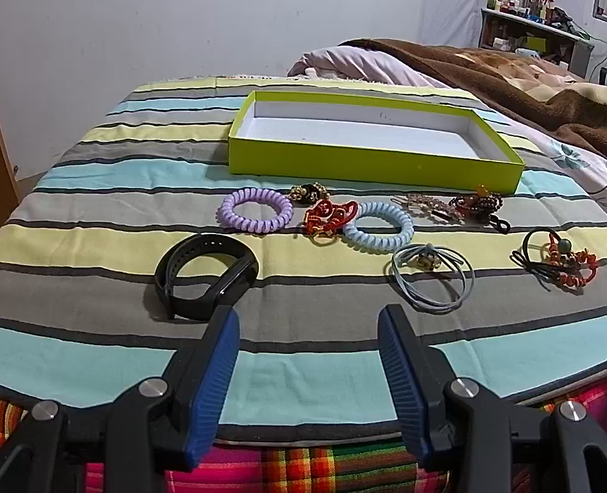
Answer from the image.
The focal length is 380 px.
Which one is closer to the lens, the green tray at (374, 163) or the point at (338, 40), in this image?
Looks like the green tray at (374, 163).

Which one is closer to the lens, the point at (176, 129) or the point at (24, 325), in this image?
Looks like the point at (24, 325).

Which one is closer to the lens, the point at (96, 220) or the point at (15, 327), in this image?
Looks like the point at (15, 327).

